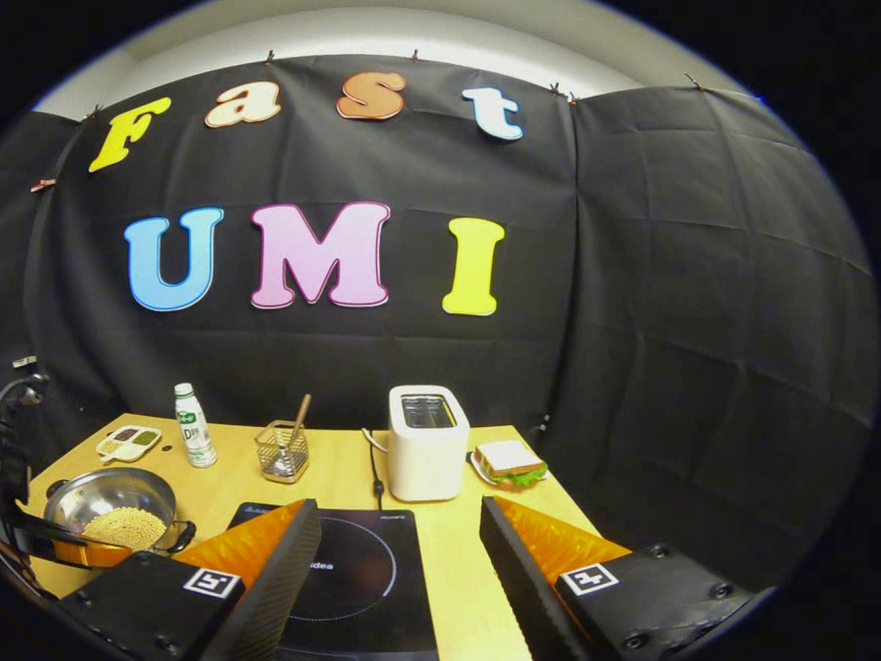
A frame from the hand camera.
The estimated width of the toaster @ 428,442 is 130 millimetres.
The distance between the lens and the toaster @ 428,442 is 502 millimetres.
Measured from the camera, the cooktop @ 357,595 is 303 millimetres away.
The Euclidean distance from the sandwich @ 509,461 to the cooktop @ 357,595 measures 406 millimetres.
From where the picture was taken, the sandwich @ 509,461 is about 586 millimetres away.
